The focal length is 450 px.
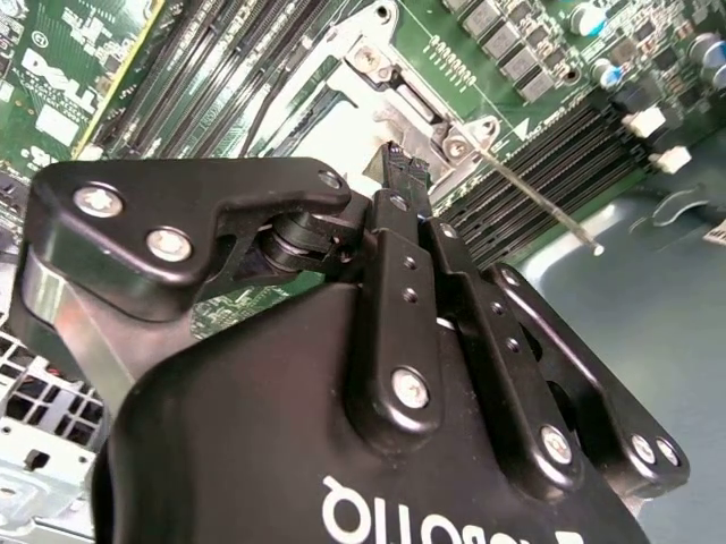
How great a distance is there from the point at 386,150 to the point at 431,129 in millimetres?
20

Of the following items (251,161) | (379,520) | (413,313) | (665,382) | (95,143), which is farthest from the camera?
(95,143)

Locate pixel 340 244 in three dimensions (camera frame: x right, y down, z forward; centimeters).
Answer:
(-0.5, -0.7, 12.4)

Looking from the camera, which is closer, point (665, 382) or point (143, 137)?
point (665, 382)

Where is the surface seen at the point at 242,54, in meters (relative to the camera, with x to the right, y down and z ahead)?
(-0.041, -0.075, 0.154)

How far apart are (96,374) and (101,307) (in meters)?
0.011

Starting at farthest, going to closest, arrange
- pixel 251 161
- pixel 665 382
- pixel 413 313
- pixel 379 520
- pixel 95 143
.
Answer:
pixel 95 143 → pixel 665 382 → pixel 251 161 → pixel 413 313 → pixel 379 520

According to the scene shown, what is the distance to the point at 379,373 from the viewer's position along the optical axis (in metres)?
0.068

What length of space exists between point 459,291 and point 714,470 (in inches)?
3.32

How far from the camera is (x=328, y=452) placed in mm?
61

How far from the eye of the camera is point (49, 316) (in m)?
0.076

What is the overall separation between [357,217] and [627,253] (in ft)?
0.384

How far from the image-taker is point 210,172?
0.311 ft

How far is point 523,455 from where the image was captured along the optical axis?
7.0cm

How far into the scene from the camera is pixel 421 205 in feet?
0.466

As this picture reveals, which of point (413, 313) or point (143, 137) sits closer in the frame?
point (413, 313)

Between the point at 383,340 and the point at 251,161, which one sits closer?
the point at 383,340

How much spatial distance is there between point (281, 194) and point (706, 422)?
131 mm

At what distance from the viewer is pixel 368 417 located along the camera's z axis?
65 mm

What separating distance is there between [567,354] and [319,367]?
0.223 ft

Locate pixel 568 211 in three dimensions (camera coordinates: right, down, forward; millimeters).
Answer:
(89, -25, 190)

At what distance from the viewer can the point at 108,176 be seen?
0.254 ft

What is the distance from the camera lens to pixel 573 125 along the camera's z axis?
0.542ft
